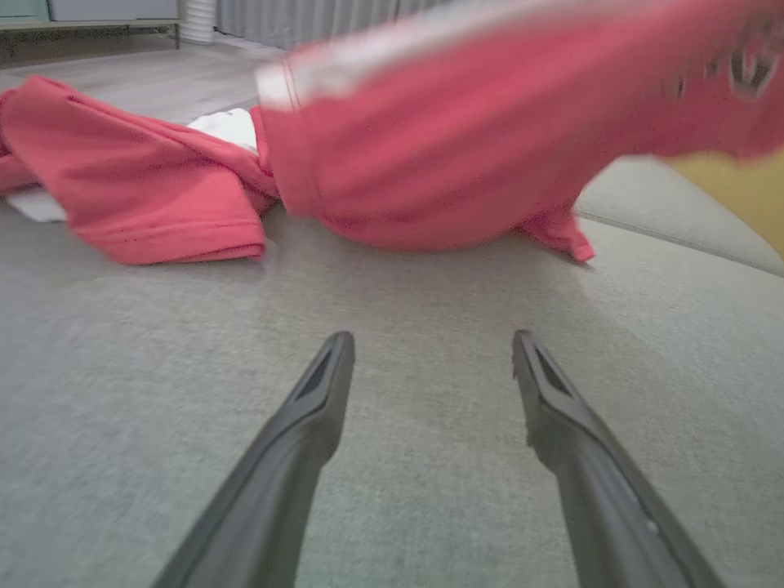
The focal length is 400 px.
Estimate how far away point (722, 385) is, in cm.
23.7
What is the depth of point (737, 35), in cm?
15.1
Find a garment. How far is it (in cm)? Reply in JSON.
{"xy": [163, 190], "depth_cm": 20.8}
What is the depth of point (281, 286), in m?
0.213
